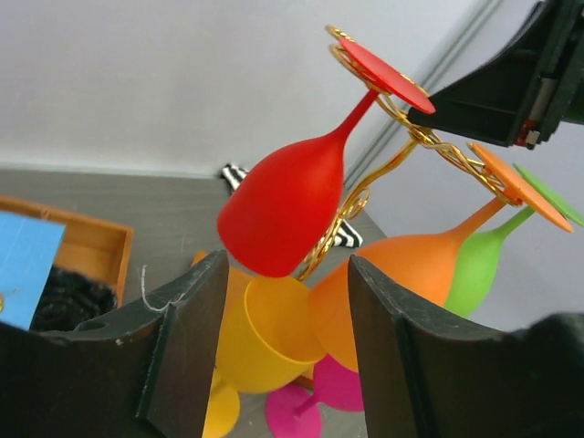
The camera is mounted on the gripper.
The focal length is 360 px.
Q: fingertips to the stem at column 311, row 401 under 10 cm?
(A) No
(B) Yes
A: A
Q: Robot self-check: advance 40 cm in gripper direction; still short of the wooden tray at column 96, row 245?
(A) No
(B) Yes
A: A
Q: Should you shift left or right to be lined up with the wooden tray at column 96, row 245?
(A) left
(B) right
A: A
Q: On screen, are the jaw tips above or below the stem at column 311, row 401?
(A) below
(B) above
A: B
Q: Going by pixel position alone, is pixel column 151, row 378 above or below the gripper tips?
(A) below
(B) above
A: A
